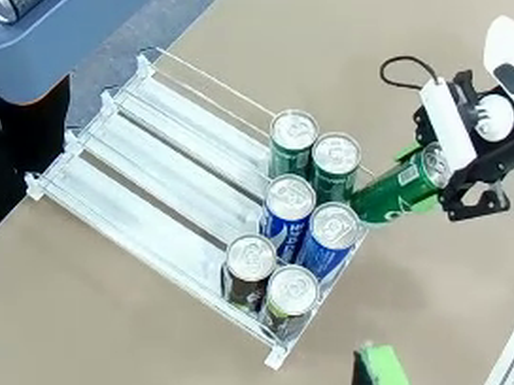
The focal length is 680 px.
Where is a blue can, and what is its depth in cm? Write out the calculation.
Location: (290, 204)
Opposite edges: (262, 210), (306, 223)
Size in the image = √((306 - 262)² + (223 - 210)²) = 46 px
True size ≈ 4.6 cm
Distance from the camera = focal length · true size / size in the image = 680 · 4.6 / 46 = 68.0 cm
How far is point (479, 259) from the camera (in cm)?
78.9
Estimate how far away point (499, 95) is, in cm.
53.3
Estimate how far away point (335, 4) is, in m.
0.991
